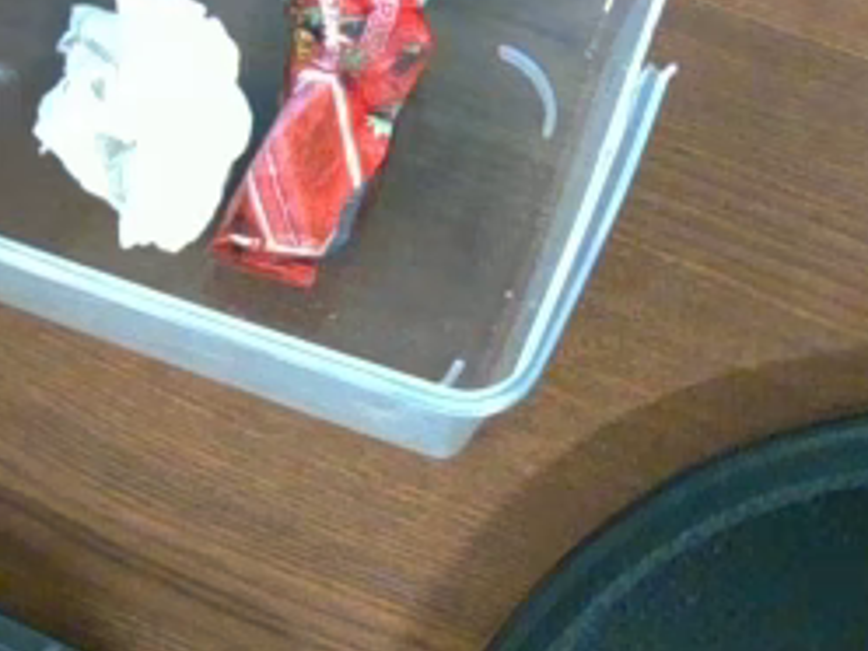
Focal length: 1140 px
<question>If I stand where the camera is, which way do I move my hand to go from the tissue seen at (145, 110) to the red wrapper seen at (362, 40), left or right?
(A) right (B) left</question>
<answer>(A)</answer>
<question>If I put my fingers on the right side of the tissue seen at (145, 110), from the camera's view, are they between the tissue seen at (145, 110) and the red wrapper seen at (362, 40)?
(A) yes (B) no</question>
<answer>(A)</answer>
